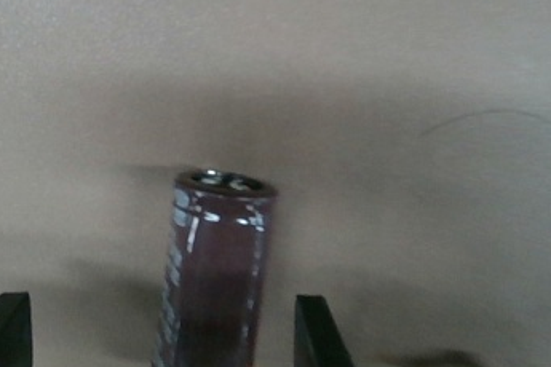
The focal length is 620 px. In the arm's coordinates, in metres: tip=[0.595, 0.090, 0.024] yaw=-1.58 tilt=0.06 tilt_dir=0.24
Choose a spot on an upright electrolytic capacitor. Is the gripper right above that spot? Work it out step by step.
Upright electrolytic capacitor: pixel (216, 289)
Where the gripper would land: (163, 330)
Gap right in the image: about 0.015 m
Gap up in the image: about 0.012 m
Image right, in the arm's axes = (cos(yaw), sin(yaw)) = (cos(-1.58), sin(-1.58)) = (-0.009, -1.000)
Image up, in the arm's axes = (-sin(yaw), cos(yaw)) = (1.000, -0.009)
Move = gap right * image right + gap up * image up = 0.015 * (-0.009, -1.000) + 0.012 * (1.000, -0.009) = (0.012, -0.015) m
Target = tip + move = (0.595, 0.090) + (0.012, -0.015) = (0.607, 0.075) m
Distance to move = sqrt(0.012^2 + (-0.015)^2) = 0.019 m
Lined up (within 0.02 m)? 0.019 < 0.02, so yes
